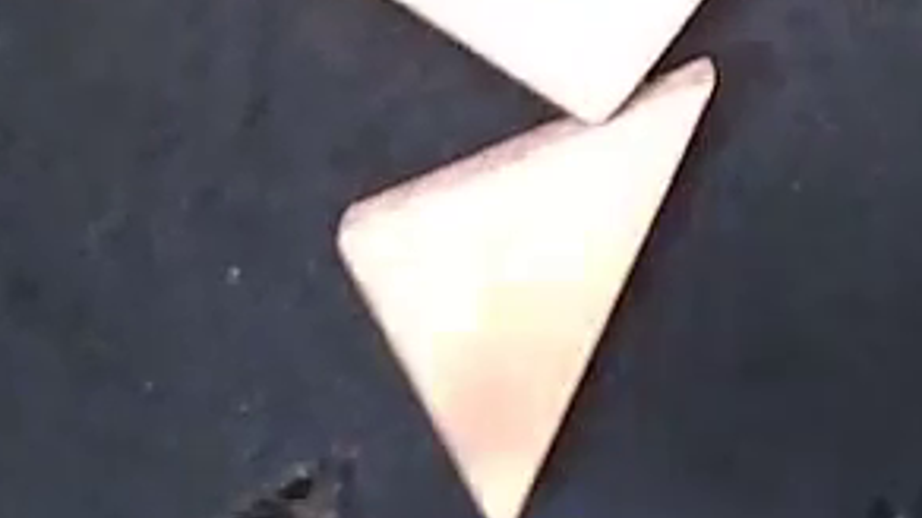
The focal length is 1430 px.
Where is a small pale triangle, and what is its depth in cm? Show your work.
Location: (519, 285)
Edges: (377, 196), (612, 303)
Apparent span = √((612 − 377)² + (303 − 196)²) = 258 px
Physical span ≈ 2.3 cm
Depth = focal length × physical span / apparent span = 1430 × 2.3 / 258 = 12.7 cm
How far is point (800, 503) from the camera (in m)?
0.14
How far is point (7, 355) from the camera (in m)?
0.14
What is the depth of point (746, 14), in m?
0.12
